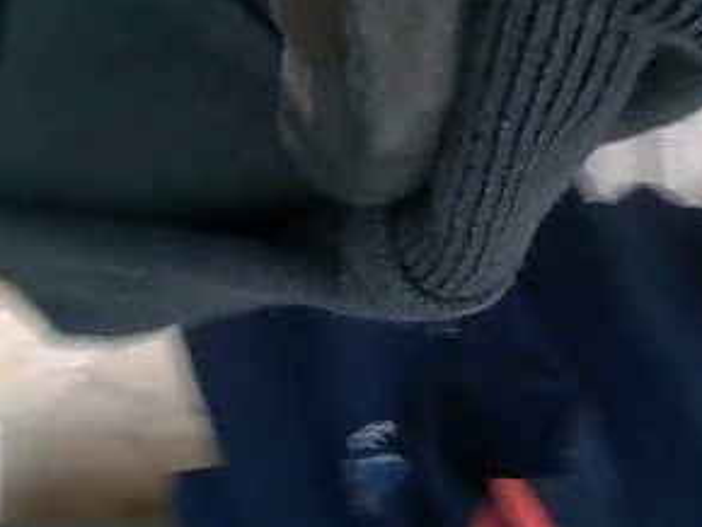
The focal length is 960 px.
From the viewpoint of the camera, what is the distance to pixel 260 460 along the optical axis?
0.540 m

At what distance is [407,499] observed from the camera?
1.578 ft

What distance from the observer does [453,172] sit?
7.8 cm

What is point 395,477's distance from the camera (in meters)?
0.491

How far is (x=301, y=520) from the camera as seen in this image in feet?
1.656

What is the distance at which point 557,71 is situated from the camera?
0.223 ft
